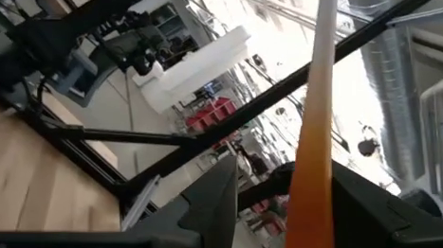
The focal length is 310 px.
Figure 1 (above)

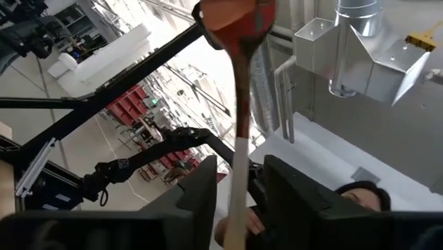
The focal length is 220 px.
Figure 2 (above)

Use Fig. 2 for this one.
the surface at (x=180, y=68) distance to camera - 482.0 cm.
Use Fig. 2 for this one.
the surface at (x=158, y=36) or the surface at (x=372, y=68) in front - The surface at (x=372, y=68).
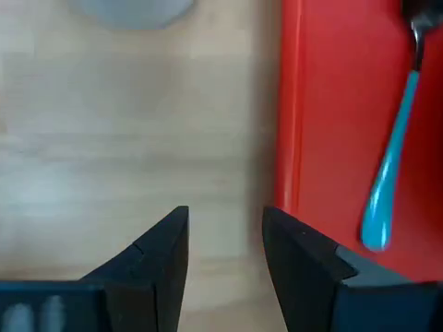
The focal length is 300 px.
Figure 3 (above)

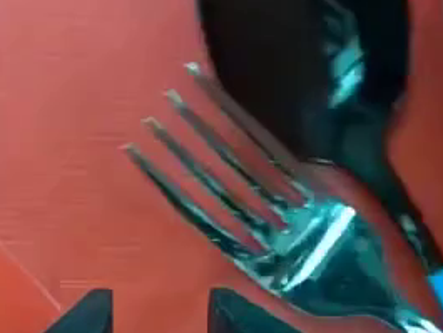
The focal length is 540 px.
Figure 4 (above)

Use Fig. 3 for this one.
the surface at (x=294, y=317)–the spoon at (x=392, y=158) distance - 15.9 cm.
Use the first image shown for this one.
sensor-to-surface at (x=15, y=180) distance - 50.4 cm.
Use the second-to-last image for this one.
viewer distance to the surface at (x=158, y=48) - 17.5 cm.
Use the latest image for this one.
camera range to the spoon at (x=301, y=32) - 12.1 cm.
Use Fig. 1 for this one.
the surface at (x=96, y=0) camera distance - 54.9 cm.
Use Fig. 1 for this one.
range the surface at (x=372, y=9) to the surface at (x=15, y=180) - 277.1 cm.
